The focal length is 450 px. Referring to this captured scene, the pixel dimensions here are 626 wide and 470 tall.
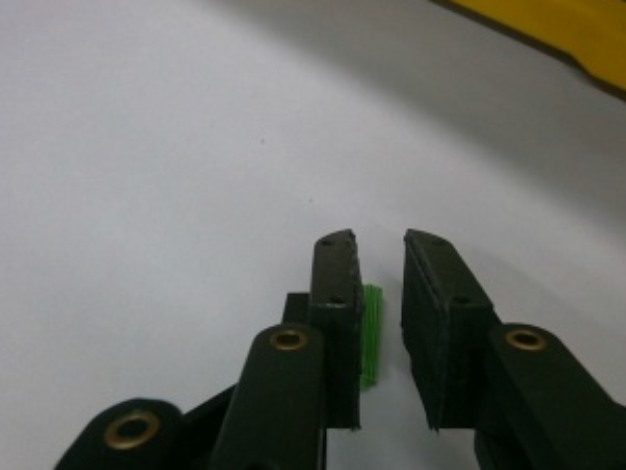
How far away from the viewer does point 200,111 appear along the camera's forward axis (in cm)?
15.6

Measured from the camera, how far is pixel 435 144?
5.51 inches

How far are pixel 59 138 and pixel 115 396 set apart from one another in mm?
91

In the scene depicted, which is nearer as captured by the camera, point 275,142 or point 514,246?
point 514,246

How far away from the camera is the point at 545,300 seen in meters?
0.113

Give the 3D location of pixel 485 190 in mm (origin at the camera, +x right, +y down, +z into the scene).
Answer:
(51, -13, 130)

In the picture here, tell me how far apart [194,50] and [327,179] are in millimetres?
78

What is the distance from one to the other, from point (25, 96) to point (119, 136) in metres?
0.043

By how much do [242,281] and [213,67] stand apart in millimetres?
85

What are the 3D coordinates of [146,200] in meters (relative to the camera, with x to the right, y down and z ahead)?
(-0.050, -0.010, 0.140)

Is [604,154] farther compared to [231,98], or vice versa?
[231,98]

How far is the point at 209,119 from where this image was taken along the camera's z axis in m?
0.154

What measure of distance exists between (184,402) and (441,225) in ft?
0.268

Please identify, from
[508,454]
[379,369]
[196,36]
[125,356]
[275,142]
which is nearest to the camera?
[508,454]

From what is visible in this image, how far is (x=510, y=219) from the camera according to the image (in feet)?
0.410

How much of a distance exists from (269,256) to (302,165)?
32mm

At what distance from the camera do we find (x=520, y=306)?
0.371 feet

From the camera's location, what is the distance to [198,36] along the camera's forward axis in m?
0.174

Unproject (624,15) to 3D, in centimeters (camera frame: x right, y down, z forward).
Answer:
(9.0, -6.3, 12.5)

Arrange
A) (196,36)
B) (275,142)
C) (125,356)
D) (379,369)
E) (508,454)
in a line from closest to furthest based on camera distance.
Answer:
1. (508,454)
2. (379,369)
3. (125,356)
4. (275,142)
5. (196,36)

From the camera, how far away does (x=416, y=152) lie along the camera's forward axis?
0.456ft

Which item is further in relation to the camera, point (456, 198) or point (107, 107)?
point (107, 107)

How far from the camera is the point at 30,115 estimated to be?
162 mm
